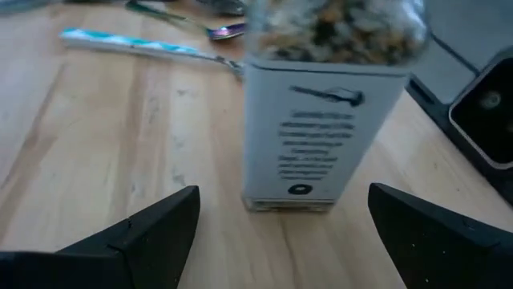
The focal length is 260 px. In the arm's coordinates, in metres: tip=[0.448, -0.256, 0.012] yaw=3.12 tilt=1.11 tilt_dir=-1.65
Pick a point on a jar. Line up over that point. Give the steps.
Jar: at (321, 112)
Where the gripper would land: (282, 192)
Gap right in the image ≈ 0.001 m
Gap up in the image ≈ -0.009 m, ignoring height (the point only appears above the landing spot because of the viewpoint)
Image right, in the arm's axes = (cos(yaw), sin(yaw)) = (cos(3.12), sin(3.12)) = (-1.000, 0.022)
Image up, in the arm's axes = (-sin(yaw), cos(yaw)) = (-0.022, -1.000)
Move = gap right × image right + gap up × image up = 0.001 × (-1.000, 0.022) + (-0.009) × (-0.022, -1.000) = (-0.001, 0.009) m
Goal = tip + move = (0.448, -0.256) + (-0.001, 0.009) = (0.447, -0.247) m
Length of the move = √((-0.001)² + 0.009²) = 0.009 m
Already lined up (within 0.02 m)? 0.009 < 0.02, so yes
